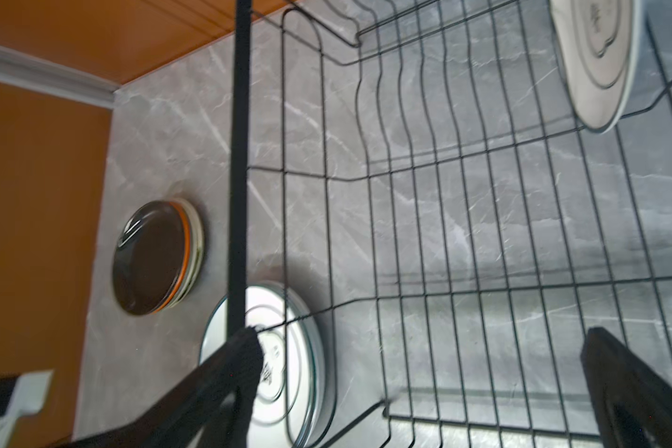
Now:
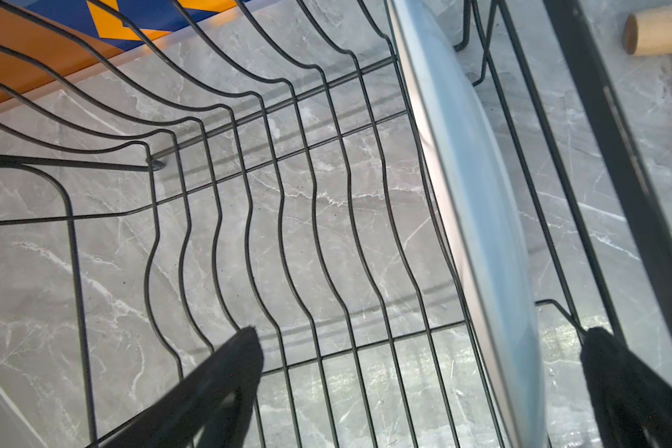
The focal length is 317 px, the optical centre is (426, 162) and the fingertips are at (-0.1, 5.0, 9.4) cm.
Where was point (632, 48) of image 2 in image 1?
out of view
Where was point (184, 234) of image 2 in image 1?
[370, 88]
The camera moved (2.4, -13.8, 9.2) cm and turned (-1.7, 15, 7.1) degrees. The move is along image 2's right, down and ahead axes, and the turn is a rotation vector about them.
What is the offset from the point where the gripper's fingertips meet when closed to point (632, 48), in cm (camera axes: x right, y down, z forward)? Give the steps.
Same point in image 1: out of view, so can't triangulate
Depth by eye: about 20.6 cm
Right of the camera: about 13.4 cm
Down from the camera: about -7.0 cm
Offset = (right, down, depth) - fingertips = (13.4, -7.0, 20.6) - (-0.1, 5.0, 9.4) = (13.5, -12.0, 11.2) cm
Between the fingers? no
